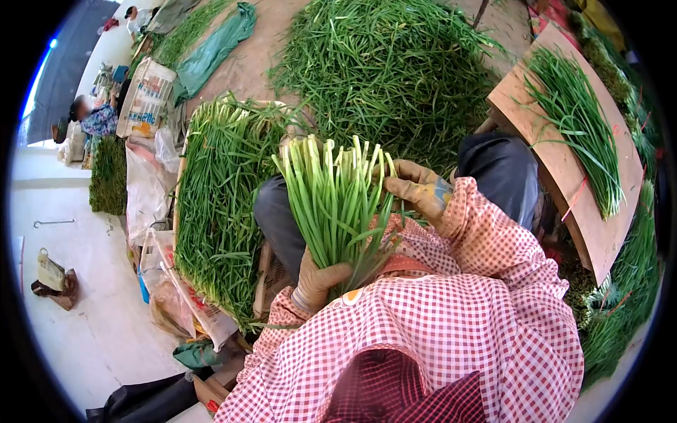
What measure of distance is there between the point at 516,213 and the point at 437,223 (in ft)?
0.523

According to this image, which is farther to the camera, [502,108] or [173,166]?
[173,166]

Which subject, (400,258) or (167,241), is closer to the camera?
(400,258)

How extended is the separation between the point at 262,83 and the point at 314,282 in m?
1.056

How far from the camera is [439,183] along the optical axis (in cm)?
27.0

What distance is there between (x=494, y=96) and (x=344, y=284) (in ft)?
1.473

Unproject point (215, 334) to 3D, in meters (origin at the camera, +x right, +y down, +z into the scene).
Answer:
(-0.509, 0.521, 0.658)

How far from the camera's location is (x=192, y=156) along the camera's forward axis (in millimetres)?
562

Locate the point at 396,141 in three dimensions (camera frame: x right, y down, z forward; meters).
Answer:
(0.198, -0.232, 0.728)

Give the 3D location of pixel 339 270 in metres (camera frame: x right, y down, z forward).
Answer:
(-0.002, 0.091, 0.304)

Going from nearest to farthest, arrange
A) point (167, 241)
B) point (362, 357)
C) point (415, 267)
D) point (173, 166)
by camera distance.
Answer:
1. point (362, 357)
2. point (415, 267)
3. point (167, 241)
4. point (173, 166)

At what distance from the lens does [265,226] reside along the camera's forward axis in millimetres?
406

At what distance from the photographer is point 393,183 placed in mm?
282

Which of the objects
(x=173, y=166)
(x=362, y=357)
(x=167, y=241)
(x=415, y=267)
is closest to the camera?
(x=362, y=357)

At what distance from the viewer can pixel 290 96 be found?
889 mm

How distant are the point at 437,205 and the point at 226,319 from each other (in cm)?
89.8

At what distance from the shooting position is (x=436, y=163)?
0.708m

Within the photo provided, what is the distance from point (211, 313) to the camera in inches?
28.67

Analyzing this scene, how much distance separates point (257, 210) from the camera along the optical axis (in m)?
0.415

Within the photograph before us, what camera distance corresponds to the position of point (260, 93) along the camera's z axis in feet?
3.115

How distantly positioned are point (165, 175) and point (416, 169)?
1.425 meters

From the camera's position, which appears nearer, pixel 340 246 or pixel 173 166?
pixel 340 246

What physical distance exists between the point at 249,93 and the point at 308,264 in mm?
1043
